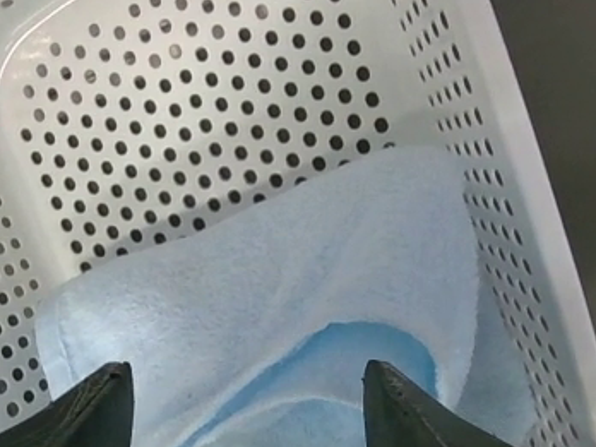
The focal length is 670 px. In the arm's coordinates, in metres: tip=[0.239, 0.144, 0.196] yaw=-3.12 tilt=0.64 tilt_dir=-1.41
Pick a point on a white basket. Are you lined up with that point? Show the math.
White basket: at (71, 72)
Going straight down, the gripper lands at: (273, 293)
Error right in the picture ~ -0.103 m
Error up in the picture ~ 0.080 m
Picture right, in the arm's axes = (cos(yaw), sin(yaw)) = (cos(-3.12), sin(-3.12)) = (-1.000, -0.022)
Picture up, in the arm's axes = (-sin(yaw), cos(yaw)) = (0.022, -1.000)
Move = error right * picture right + error up * picture up = -0.103 * (-1.000, -0.022) + 0.080 * (0.022, -1.000) = (0.105, -0.078) m
Target = tip + move = (0.239, 0.144) + (0.105, -0.078) = (0.344, 0.066) m
Distance to move = sqrt(0.105**2 + (-0.078)**2) = 0.131 m
Lined up (within 0.02 m)? 0.131 >= 0.02, so no
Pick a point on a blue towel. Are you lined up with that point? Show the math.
Blue towel: at (250, 324)
Going straight down, the gripper lands at: (273, 293)
Error right in the picture ~ -0.007 m
Error up in the picture ~ -0.011 m
Picture right, in the arm's axes = (cos(yaw), sin(yaw)) = (cos(-3.12), sin(-3.12)) = (-1.000, -0.022)
Picture up, in the arm's axes = (-sin(yaw), cos(yaw)) = (0.022, -1.000)
Move = error right * picture right + error up * picture up = -0.007 * (-1.000, -0.022) + (-0.011) * (0.022, -1.000) = (0.007, 0.011) m
Target = tip + move = (0.239, 0.144) + (0.007, 0.011) = (0.246, 0.155) m
Distance to move = sqrt(0.007**2 + 0.011**2) = 0.013 m
Lined up (within 0.02 m)? 0.013 < 0.02, so yes
